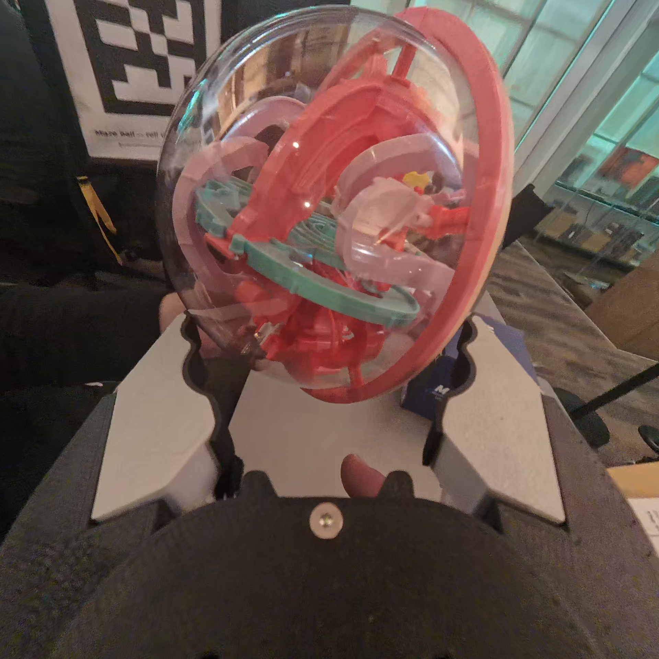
Which has more distance from the camera: the spot at 263,363 or the spot at 55,196? the spot at 55,196
Camera-to-spot at 612,256 range? Round it. 425 cm
For the spot at 292,590 and the spot at 400,113, which is farther from the camera? the spot at 400,113
Between the spot at 609,200 and the spot at 577,545, which is at greater depth? the spot at 609,200
What's the length of the vector from the spot at 612,256 to the spot at 55,196? Round it. 625 cm
